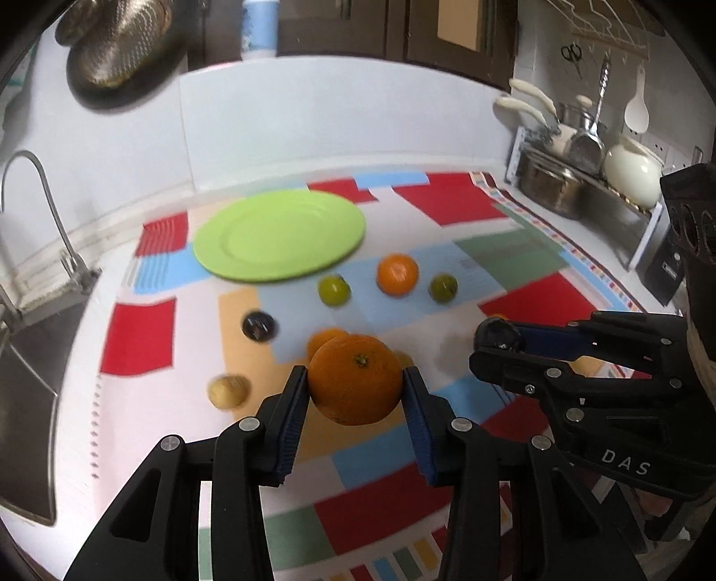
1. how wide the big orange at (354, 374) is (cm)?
3.8 centimetres
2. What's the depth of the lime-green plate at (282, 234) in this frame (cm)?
33.1 centimetres
